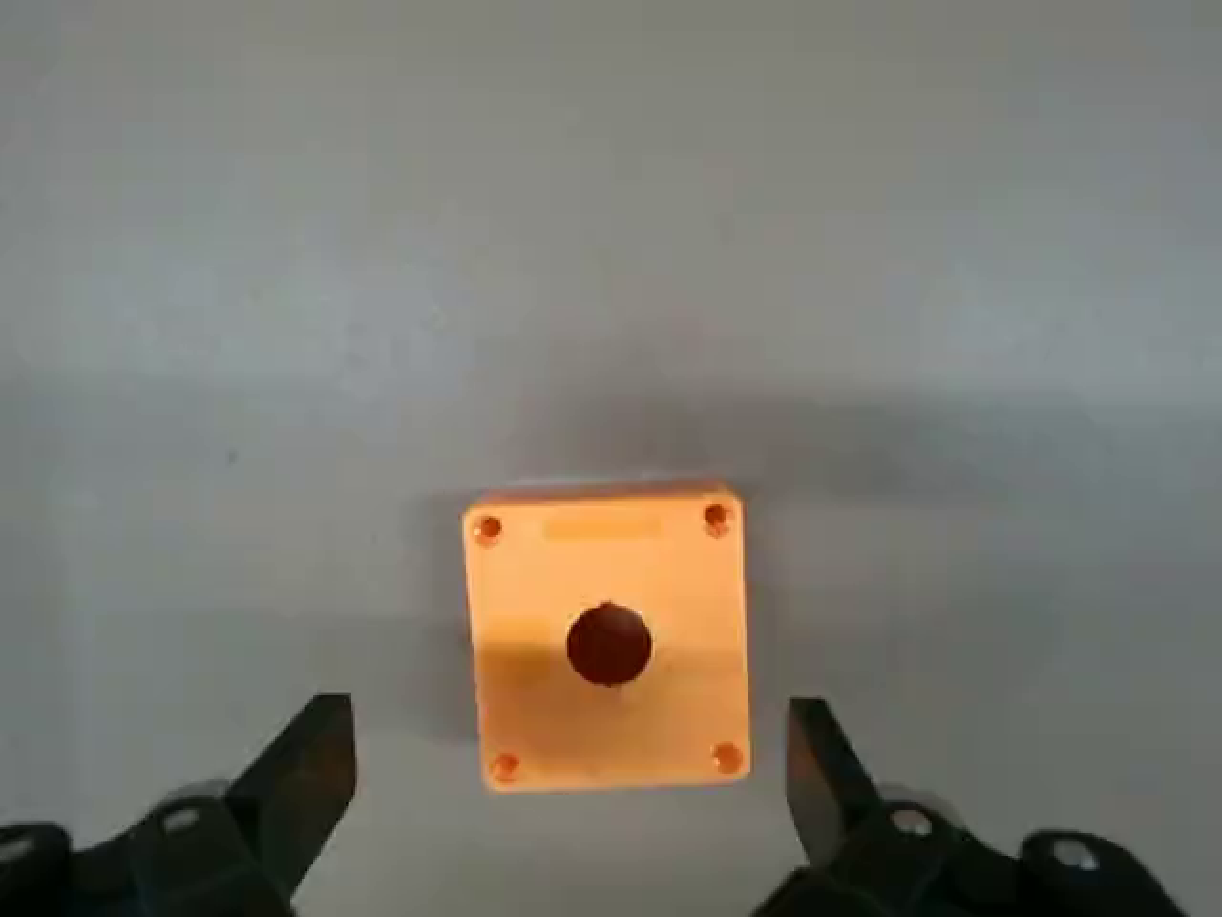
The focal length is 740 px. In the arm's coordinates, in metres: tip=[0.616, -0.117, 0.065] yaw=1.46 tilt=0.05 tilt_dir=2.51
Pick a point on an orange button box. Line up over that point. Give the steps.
Orange button box: at (608, 633)
Where the gripper would land: (581, 647)
Gap right in the picture: about 0.007 m
Gap up in the picture: about 0.003 m
Picture right, in the arm's axes = (cos(yaw), sin(yaw)) = (cos(1.46), sin(1.46)) = (0.111, 0.994)
Picture up, in the arm's axes = (-sin(yaw), cos(yaw)) = (-0.994, 0.111)
Move = gap right * picture right + gap up * picture up = 0.007 * (0.111, 0.994) + 0.003 * (-0.994, 0.111) = (-0.002, 0.007) m
Goal = tip + move = (0.616, -0.117) + (-0.002, 0.007) = (0.614, -0.110) m
Distance to move = sqrt((-0.002)^2 + 0.007^2) = 0.007 m
Lined up before moving (within 0.02 m)? 0.007 < 0.02, so yes
